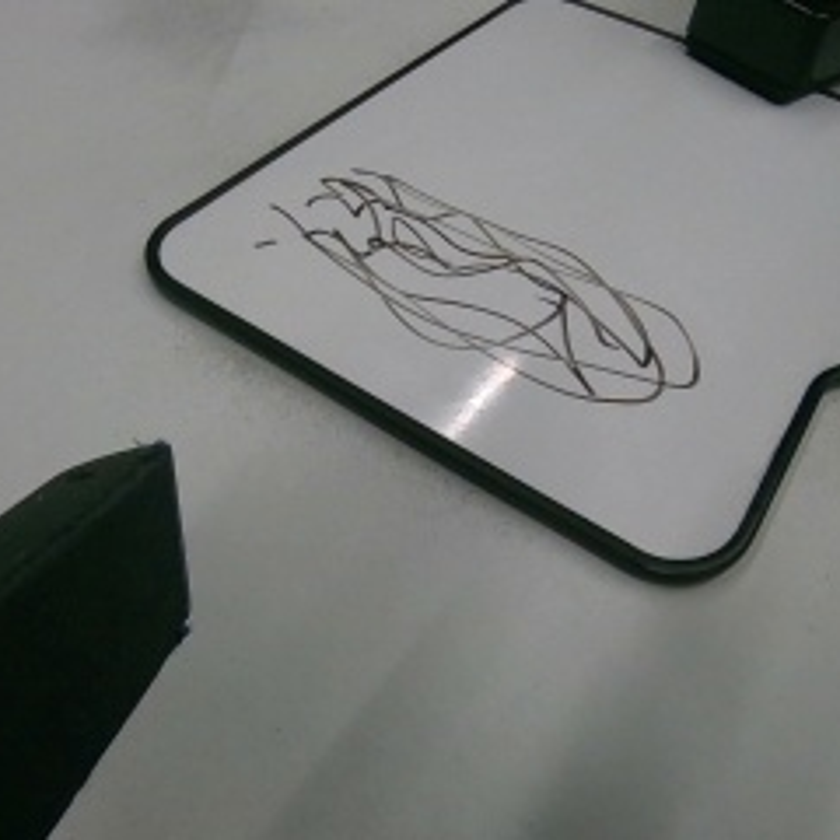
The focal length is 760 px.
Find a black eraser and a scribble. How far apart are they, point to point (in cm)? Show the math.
Black eraser: at (789, 43), depth ≈ 24.5 cm
Scribble: at (484, 288), depth ≈ 19.4 cm
Offset in the image plane ≈ 13.3 cm
Depth offset = 24.5 − 19.4 = 5.1 cm
Straight-line distance = √(offset in the image plane² + depth offset²) = √(13.3² + 5.1²) = 14.2 cm
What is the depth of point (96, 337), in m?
0.180
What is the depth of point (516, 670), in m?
0.139
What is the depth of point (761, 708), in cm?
13.8
